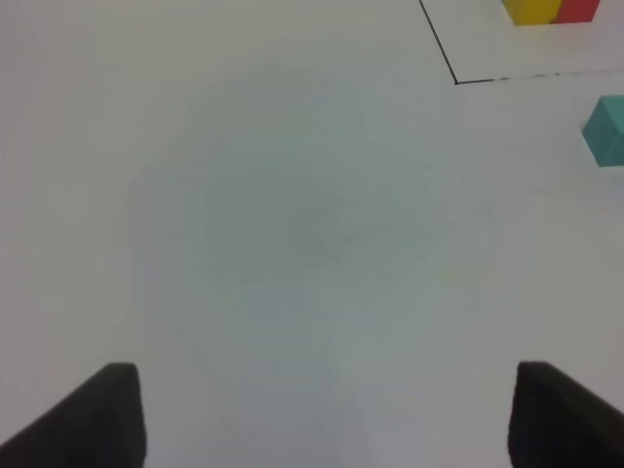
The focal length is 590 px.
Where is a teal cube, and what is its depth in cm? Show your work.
Position in the image: (606, 130)
Endpoints: (603, 97), (603, 166)
Size in pixels = 166 - 97 = 69 px
Real size ~ 5.4 cm
Depth = focal length * real size / size in pixels = 590 * 5.4 / 69 = 46.2 cm
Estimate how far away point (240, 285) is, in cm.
39.5
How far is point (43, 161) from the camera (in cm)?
45.6
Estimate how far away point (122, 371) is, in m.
0.11
